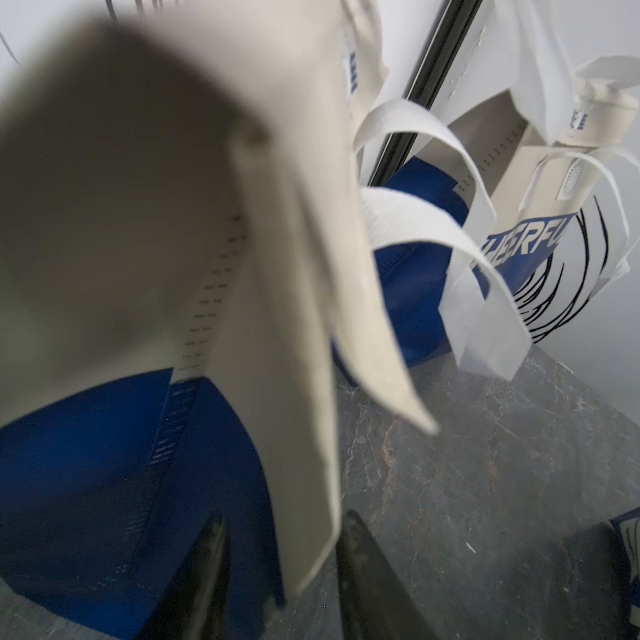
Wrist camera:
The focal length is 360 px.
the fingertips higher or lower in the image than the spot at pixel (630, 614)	higher
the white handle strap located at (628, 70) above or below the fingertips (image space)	above
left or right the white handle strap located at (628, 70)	right
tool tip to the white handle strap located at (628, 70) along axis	21.1 cm
